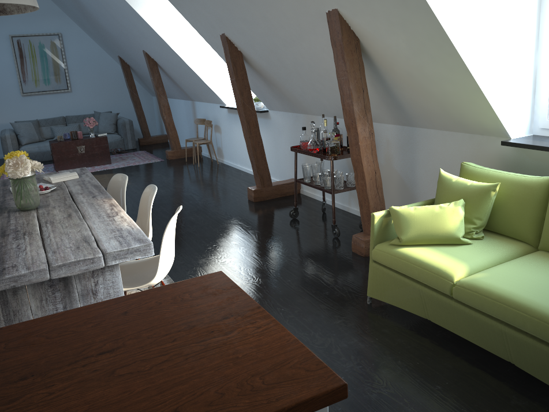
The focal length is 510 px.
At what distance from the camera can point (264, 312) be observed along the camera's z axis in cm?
137

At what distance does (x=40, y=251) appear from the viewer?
2.40 m

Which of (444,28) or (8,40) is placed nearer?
(444,28)

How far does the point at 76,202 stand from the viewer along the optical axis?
3259 millimetres

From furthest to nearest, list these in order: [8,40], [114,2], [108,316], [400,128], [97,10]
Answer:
[8,40] → [97,10] → [114,2] → [400,128] → [108,316]

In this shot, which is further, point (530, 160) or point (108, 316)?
point (530, 160)

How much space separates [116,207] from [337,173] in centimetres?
232

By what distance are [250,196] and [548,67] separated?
344 cm

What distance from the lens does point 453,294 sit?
263 centimetres

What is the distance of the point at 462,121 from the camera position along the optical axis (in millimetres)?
3605

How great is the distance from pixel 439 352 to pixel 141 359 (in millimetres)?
1996

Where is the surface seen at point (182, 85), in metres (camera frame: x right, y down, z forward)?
(-1.57, -2.05, 8.69)

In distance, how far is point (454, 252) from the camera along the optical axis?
113 inches

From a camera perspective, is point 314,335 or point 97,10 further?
point 97,10

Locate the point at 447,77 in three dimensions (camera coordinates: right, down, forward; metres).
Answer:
(1.11, -0.83, 3.29)

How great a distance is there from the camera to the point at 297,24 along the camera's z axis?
4083 mm

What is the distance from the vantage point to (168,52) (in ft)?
24.6

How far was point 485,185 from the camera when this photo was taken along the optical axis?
3.01 meters

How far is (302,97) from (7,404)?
4.61 m

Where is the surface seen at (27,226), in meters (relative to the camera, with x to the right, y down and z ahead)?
(-1.36, 0.11, 2.81)

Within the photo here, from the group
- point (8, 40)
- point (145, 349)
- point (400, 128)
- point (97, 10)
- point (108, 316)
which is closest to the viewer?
point (145, 349)

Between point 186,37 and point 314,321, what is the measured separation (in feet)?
17.6

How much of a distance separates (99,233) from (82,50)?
9471mm
